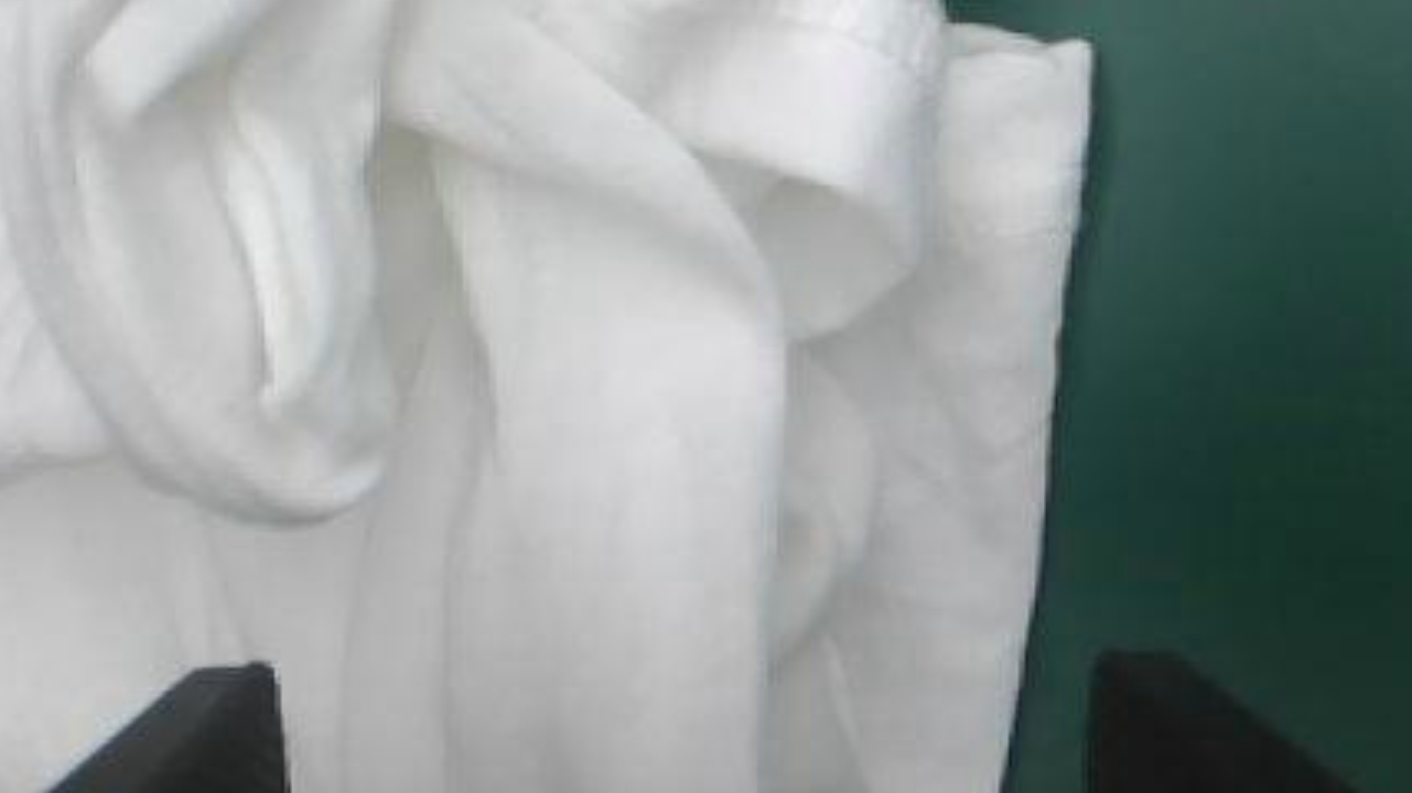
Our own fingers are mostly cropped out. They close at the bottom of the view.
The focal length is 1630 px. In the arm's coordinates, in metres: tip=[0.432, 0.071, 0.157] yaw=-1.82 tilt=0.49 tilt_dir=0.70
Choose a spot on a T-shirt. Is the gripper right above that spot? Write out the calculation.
T-shirt: at (524, 361)
Going straight down, the gripper lands at: (881, 602)
Offset right in the picture ≈ -0.026 m
Offset up in the picture ≈ 0.028 m
Picture right, in the arm's axes = (cos(yaw), sin(yaw)) = (cos(-1.82), sin(-1.82)) = (-0.247, -0.969)
Picture up, in the arm's axes = (-sin(yaw), cos(yaw)) = (0.969, -0.247)
Move = offset right × picture right + offset up × picture up = -0.026 × (-0.247, -0.969) + 0.028 × (0.969, -0.247) = (0.034, 0.018) m
Goal = tip + move = (0.432, 0.071) + (0.034, 0.018) = (0.466, 0.089) m
Length of the move = √(0.034² + 0.018²) = 0.038 m
Lined up (within 0.02 m)? 0.038 ≥ 0.02, so no
